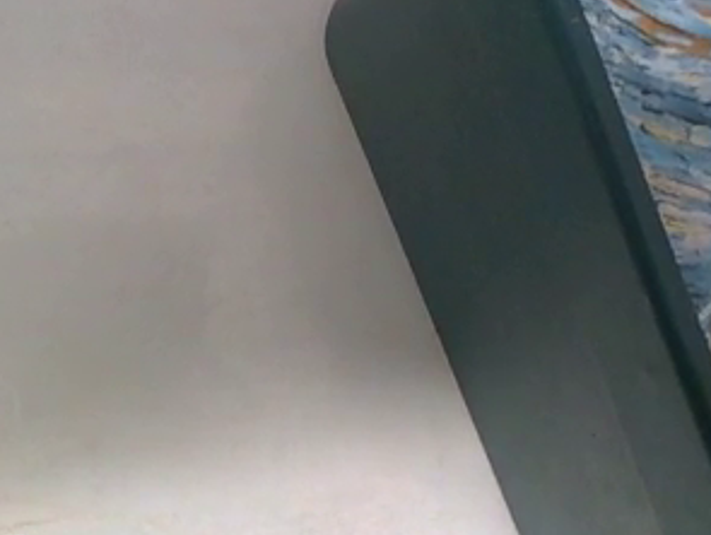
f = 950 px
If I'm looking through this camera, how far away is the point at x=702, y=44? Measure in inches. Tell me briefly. Measured from the camera, the point at x=702, y=44 is 3.1 in away.
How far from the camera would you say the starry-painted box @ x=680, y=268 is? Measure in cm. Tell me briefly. From the viewpoint of this photo, the starry-painted box @ x=680, y=268 is 7.8 cm away.
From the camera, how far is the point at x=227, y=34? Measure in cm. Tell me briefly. Along the camera's viewing axis, the point at x=227, y=34 is 14.4 cm out.
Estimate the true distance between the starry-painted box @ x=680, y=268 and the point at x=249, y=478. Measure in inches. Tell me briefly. Measured in 3D, the distance from the starry-painted box @ x=680, y=268 to the point at x=249, y=478 is 3.3 in.
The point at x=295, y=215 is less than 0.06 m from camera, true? No.
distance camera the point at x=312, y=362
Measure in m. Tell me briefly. The camera is separated from the point at x=312, y=362 by 0.146 m.
